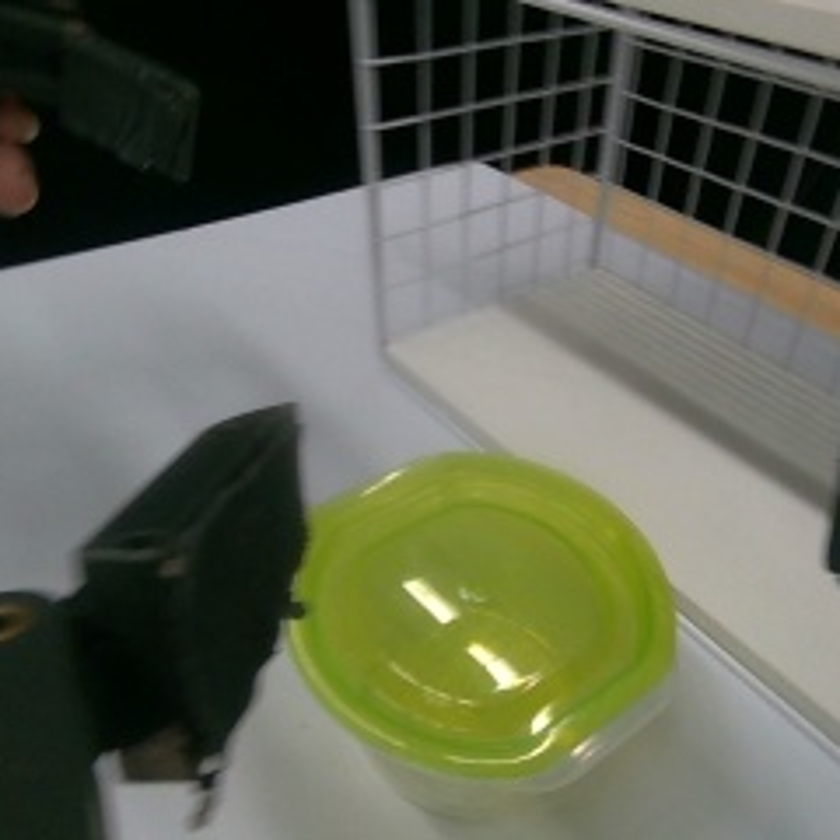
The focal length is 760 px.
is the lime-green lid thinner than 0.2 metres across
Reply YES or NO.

YES.

